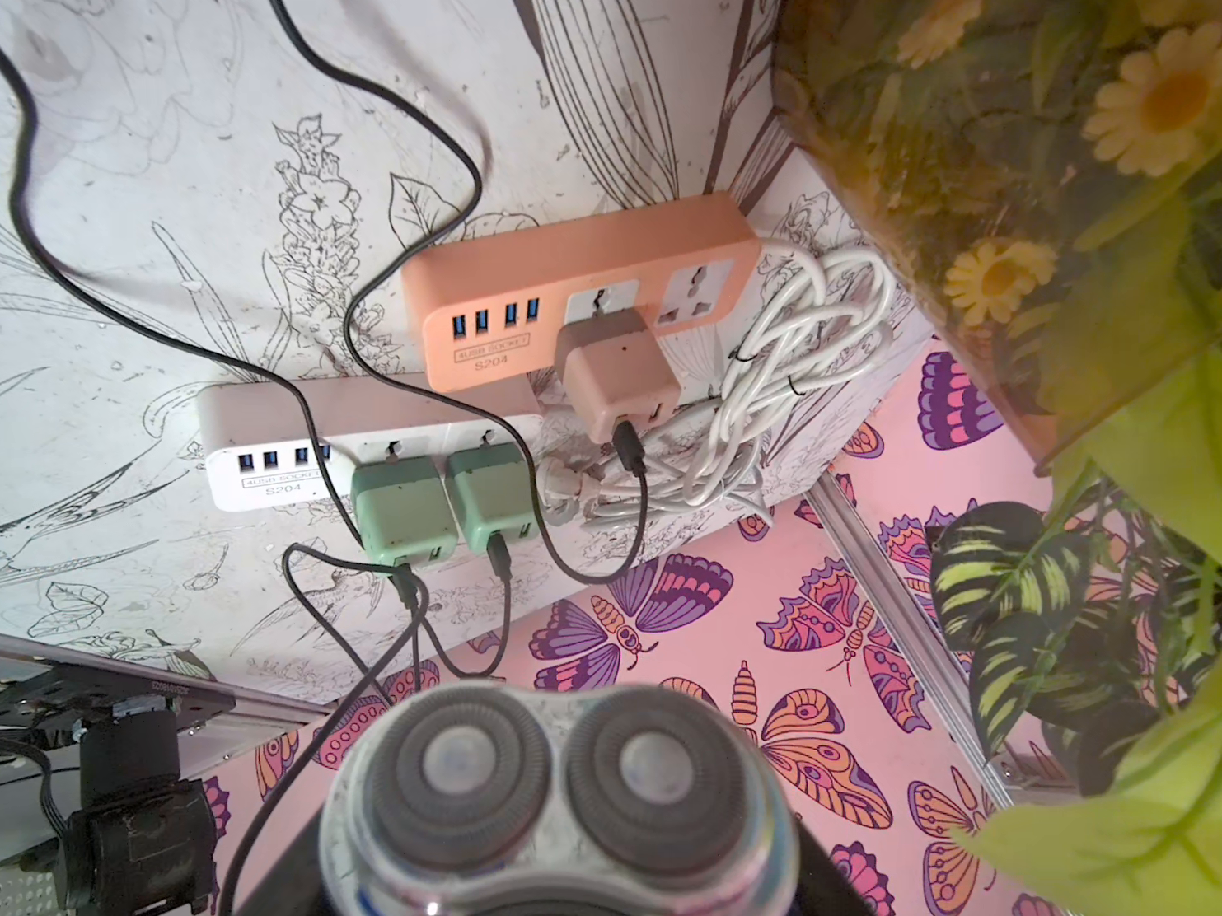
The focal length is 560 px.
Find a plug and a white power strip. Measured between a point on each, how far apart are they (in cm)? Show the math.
Plug: at (614, 368), depth ≈ 23.4 cm
White power strip: at (378, 423), depth ≈ 25.5 cm
Gap across the image ≈ 10.8 cm
Depth gap = 25.5 - 23.4 = 2.1 cm
Straight-line distance = √(gap across the image² + depth gap²) = √(10.8² + 2.1²) = 11.0 cm
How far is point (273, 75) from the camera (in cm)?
15.7
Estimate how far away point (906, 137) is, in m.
0.17
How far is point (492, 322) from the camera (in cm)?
22.6
